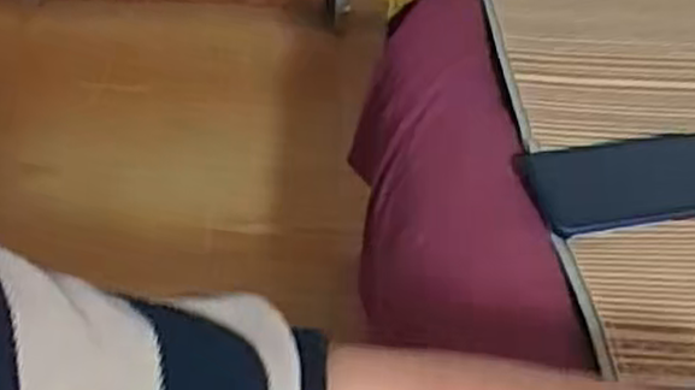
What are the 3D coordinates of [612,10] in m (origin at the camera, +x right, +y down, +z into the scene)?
(0.256, -0.178, 0.857)

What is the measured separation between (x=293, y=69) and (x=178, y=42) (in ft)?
0.763

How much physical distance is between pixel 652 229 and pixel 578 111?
0.510 feet

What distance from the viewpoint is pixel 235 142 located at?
1.437 meters

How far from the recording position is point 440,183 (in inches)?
27.27

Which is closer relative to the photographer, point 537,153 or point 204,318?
point 204,318

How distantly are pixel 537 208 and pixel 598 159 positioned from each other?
0.063m

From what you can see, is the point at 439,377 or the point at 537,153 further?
the point at 537,153

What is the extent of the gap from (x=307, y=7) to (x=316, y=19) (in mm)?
30

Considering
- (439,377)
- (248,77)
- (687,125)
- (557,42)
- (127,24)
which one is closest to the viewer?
(439,377)

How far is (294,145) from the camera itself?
1.398 meters

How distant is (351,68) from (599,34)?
36.92 inches

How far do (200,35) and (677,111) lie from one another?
113.6 cm

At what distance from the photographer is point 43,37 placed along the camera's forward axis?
1682 millimetres

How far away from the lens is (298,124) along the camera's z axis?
1577 millimetres

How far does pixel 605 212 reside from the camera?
25.25 inches

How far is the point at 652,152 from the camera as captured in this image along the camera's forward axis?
681 millimetres

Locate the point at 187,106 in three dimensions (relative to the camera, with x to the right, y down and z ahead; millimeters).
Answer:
(-271, -150, 1520)

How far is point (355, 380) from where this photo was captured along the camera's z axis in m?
0.352

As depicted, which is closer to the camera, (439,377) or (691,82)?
(439,377)

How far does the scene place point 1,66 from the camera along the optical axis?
162.3 cm

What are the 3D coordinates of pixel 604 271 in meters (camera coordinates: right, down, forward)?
(0.174, 0.052, 0.611)

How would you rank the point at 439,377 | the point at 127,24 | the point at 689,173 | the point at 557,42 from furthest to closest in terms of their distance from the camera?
the point at 127,24
the point at 557,42
the point at 689,173
the point at 439,377
